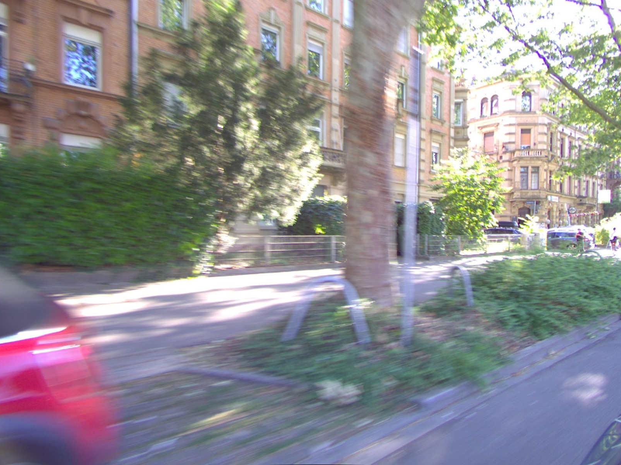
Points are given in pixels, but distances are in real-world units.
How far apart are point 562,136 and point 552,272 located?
137 feet

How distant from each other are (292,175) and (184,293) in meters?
4.76

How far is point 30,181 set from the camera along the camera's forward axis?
7.32 meters

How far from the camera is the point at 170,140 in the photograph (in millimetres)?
9206

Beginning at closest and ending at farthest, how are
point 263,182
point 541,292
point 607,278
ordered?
1. point 541,292
2. point 607,278
3. point 263,182

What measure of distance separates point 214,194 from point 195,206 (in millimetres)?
625

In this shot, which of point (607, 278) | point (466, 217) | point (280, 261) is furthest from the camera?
point (466, 217)

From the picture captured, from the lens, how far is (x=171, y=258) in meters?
9.18

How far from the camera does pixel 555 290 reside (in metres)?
5.85

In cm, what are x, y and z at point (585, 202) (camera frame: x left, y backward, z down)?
(-3091, -4278, -322)

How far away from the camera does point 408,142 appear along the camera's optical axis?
12.5ft

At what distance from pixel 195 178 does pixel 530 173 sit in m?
36.7

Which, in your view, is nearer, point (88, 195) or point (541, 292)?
point (541, 292)

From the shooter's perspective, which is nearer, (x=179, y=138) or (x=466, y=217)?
(x=179, y=138)

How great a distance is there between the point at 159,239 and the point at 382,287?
5197 mm

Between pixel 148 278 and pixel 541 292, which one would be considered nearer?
pixel 541 292

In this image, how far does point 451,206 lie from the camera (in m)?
18.7

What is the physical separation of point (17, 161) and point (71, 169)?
0.87 metres

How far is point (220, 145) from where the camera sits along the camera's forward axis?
9063mm

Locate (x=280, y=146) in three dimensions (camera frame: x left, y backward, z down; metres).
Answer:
(0.78, -9.94, -2.15)

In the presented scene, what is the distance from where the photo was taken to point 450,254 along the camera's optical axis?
1668 centimetres

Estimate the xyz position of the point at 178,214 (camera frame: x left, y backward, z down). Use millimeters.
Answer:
(3107, -9104, -420)

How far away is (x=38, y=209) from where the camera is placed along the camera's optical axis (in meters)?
7.34
